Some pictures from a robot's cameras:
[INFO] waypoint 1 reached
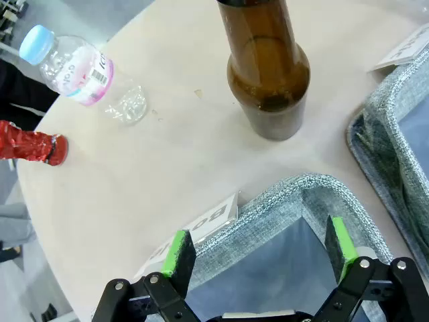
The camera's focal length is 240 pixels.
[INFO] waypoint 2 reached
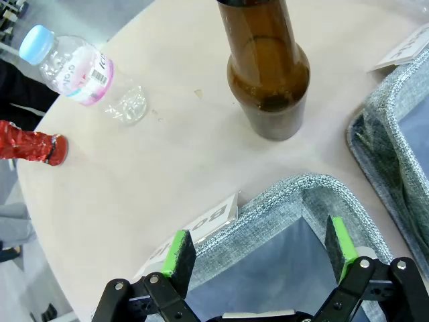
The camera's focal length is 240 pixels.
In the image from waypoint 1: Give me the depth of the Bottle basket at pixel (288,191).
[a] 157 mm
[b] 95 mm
a
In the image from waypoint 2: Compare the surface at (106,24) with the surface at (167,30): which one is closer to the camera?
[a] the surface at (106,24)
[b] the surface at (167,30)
b
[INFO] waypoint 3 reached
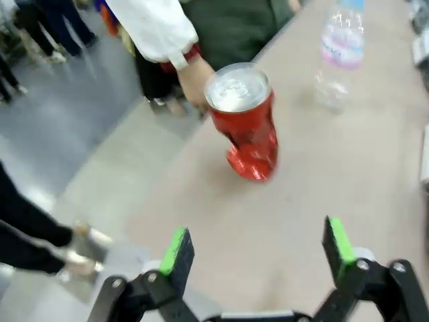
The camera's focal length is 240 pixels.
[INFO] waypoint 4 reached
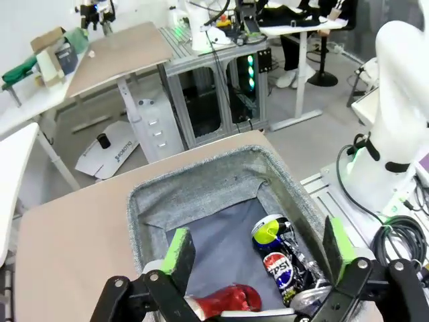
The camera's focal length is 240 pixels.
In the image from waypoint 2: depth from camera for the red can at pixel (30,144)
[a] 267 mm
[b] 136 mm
a
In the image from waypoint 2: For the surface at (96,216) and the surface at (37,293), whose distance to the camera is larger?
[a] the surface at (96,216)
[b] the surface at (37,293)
b
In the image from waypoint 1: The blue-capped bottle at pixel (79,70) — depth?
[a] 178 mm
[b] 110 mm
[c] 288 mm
a
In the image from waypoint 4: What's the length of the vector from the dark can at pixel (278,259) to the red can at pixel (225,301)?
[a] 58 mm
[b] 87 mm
b
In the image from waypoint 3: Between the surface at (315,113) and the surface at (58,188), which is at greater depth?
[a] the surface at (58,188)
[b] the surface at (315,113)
a
